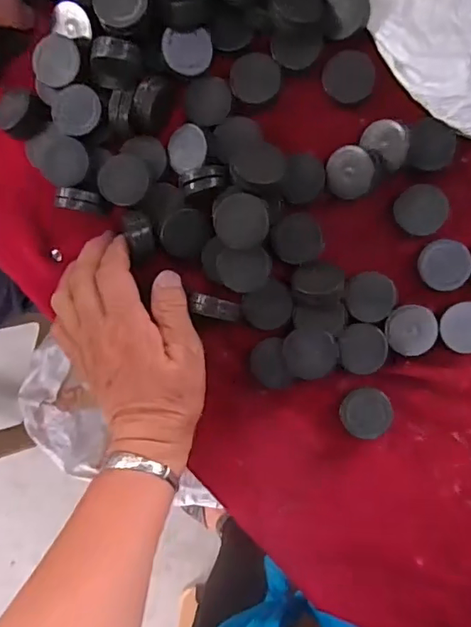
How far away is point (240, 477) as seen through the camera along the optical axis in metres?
0.355

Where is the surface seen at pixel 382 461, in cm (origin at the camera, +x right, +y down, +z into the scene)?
(9.9, 9.9, 33.9)

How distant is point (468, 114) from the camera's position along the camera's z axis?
0.314m

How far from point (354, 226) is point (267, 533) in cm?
21.6

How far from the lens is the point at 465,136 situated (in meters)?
0.319

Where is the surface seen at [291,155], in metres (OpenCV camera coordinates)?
(0.036, -0.101, 0.327)

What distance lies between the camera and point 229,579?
772mm

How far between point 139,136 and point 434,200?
0.632 ft

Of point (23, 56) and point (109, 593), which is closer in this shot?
point (109, 593)

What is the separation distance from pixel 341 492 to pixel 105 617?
0.164 metres

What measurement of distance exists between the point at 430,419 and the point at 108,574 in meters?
0.215

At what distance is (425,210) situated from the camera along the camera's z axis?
314mm

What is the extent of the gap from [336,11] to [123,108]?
146 mm

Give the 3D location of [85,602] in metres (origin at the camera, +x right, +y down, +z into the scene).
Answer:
(-0.072, 0.140, 0.251)

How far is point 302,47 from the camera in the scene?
323mm

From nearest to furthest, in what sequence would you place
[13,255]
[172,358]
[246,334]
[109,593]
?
[109,593] → [172,358] → [246,334] → [13,255]

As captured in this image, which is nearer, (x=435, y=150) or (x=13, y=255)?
(x=435, y=150)

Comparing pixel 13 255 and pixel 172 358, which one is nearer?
pixel 172 358

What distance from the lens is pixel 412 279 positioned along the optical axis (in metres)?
0.322

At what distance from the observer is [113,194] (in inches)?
13.14

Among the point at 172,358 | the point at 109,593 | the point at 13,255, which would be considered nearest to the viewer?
the point at 109,593

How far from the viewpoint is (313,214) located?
0.329m

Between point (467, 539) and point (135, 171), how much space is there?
1.075 ft
